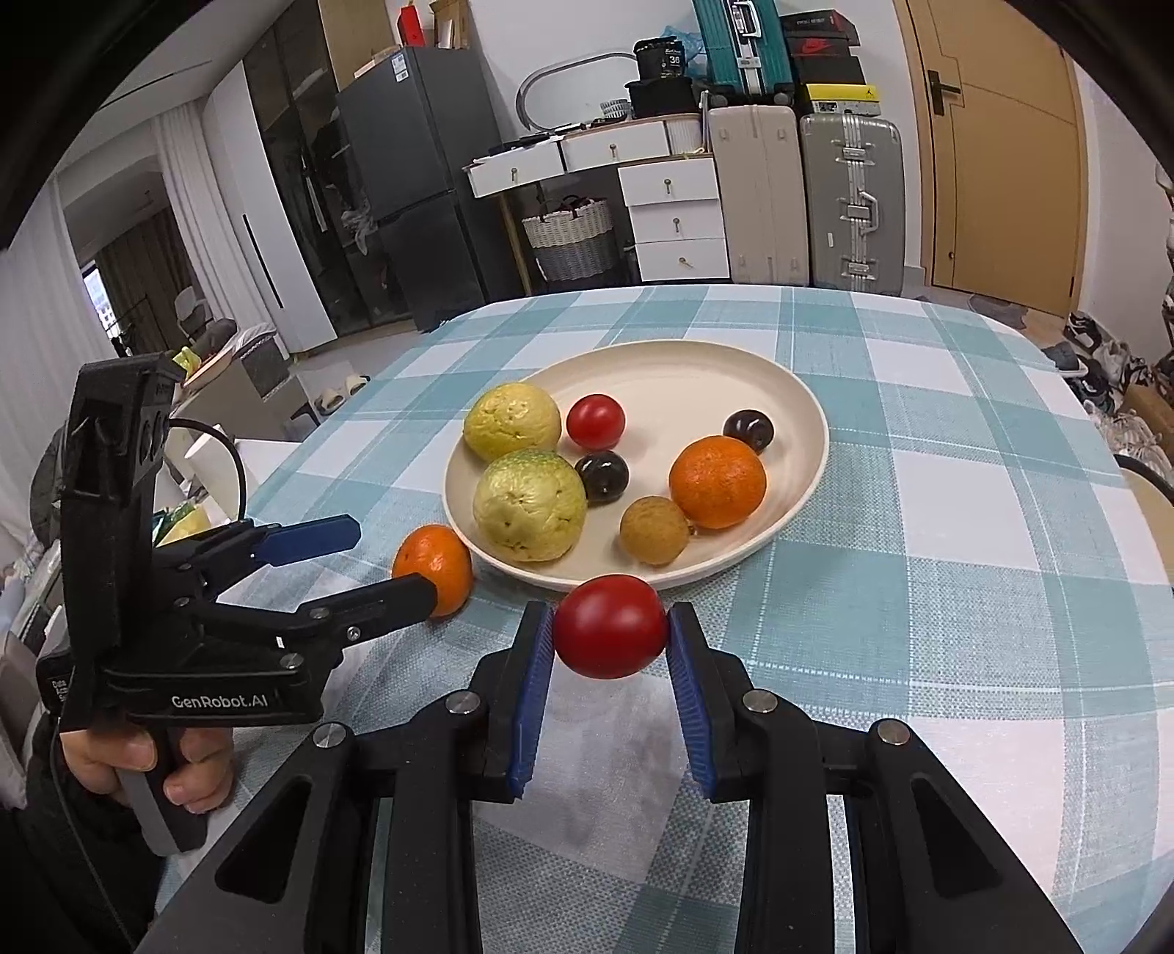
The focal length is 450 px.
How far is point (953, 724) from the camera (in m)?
0.121
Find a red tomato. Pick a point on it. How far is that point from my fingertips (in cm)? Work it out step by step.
Where the fingertips would meet: at (612, 631), depth ≈ 12.9 cm
Red tomato: at (608, 627), depth ≈ 11.4 cm
Ahead = object depth − fingertip depth = 11.4 − 12.9 = -1.5 cm
Right of the fingertips ≈ -0.1 cm
Down from the fingertips ≈ -0.6 cm
Distance = √(ahead² + right² + down²) = √((-1.5)² + (-0.1)² + (-0.6)²) = 1.6 cm
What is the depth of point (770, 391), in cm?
26.9
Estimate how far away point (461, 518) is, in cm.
22.3
